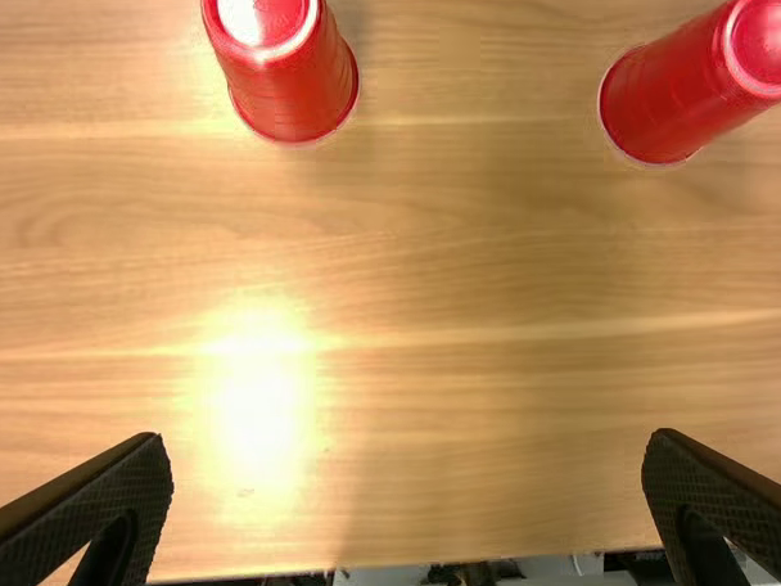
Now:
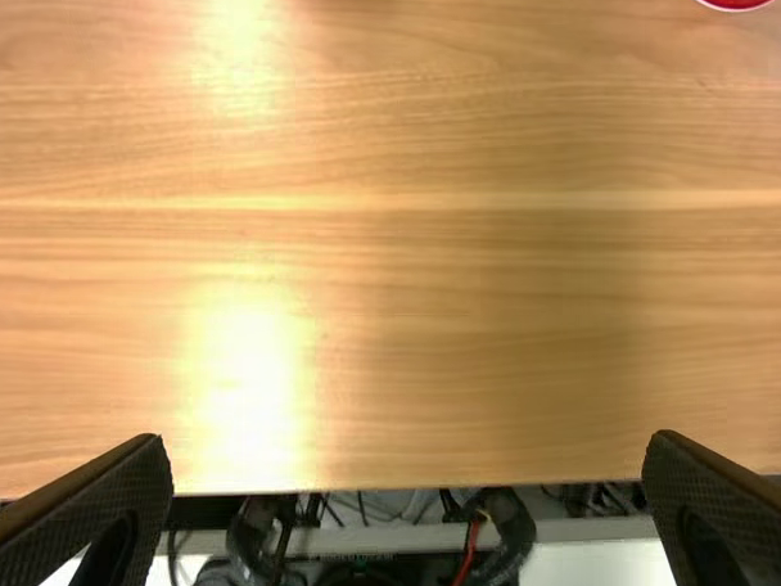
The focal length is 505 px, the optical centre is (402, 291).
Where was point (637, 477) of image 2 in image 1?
[584, 552]
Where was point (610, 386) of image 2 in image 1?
[560, 480]
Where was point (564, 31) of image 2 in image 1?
[516, 191]
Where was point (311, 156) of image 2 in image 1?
[308, 306]
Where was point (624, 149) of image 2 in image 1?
[568, 287]
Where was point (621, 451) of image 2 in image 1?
[570, 532]
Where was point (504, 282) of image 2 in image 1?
[470, 401]
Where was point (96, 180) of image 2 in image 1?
[134, 333]
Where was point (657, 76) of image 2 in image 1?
[594, 224]
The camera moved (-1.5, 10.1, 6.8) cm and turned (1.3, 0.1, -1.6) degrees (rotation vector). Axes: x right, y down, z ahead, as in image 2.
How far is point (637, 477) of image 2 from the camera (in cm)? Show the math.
Match in image 1: (584, 552)
Lens distortion: small
With the camera's turn undone = (584, 552) rotated by (-1.3, -0.1, 1.6) degrees = (578, 572)
Parallax in y = 572 - 477 = 95 px
Pixels from centre = 572 - 291 = 281 px
Depth = (focal length · move down - pixels from centre · move ahead) / parallax = (505 · 10.1 - 281 · 6.8) / 95 = (5100.5 - 1910.8) / 95 = 3189.7 / 95 = 33.6 cm
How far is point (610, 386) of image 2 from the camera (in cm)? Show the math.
Match in image 1: (560, 480)
Lens distortion: small
With the camera's turn undone = (560, 480) rotated by (-1.3, -0.1, 1.6) degrees = (555, 497)
Parallax in y = 497 - 386 = 111 px
Pixels from centre = 497 - 291 = 206 px
Depth = (focal length · move down - pixels from centre · move ahead) / parallax = (505 · 10.1 - 206 · 6.8) / 111 = (5100.5 - 1400.8) / 111 = 3699.7 / 111 = 33.3 cm
